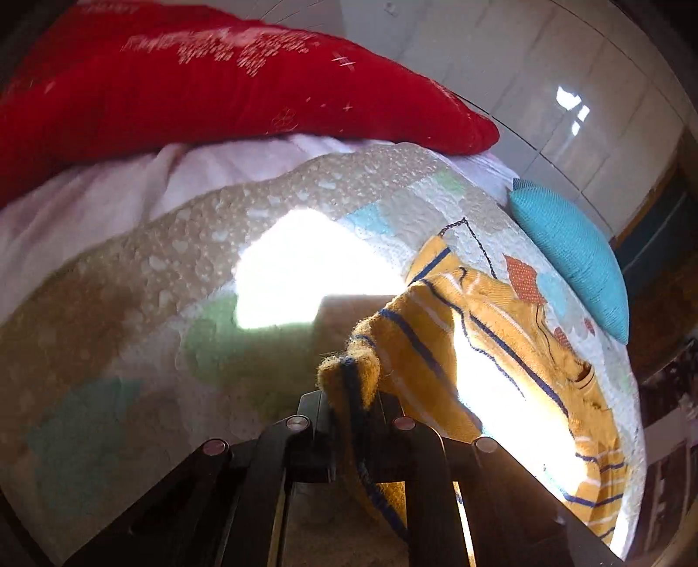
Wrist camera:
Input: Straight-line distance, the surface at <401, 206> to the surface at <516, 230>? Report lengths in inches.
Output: 10.6 inches
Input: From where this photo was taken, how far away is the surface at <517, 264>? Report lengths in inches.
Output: 13.3 inches
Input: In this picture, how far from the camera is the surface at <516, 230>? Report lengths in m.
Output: 0.404 meters
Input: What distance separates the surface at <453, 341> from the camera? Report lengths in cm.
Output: 14.9 centimeters
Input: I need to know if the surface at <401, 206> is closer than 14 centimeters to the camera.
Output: no
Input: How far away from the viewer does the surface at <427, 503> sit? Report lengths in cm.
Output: 4.6 centimeters
